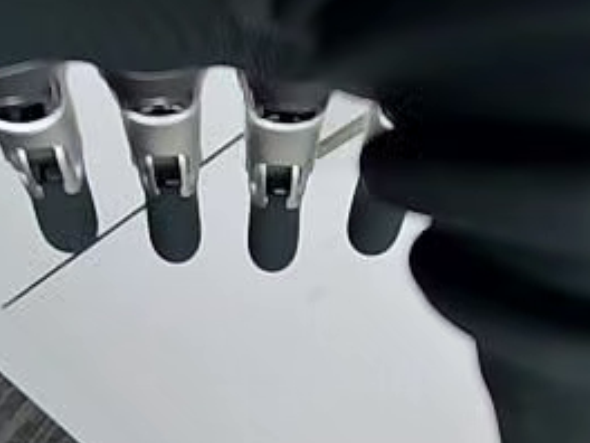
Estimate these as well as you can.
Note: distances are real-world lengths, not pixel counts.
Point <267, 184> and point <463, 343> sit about 38.8 cm from each other.
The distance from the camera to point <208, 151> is 50.3 cm.
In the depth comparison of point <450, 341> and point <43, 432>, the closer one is point <450, 341>.
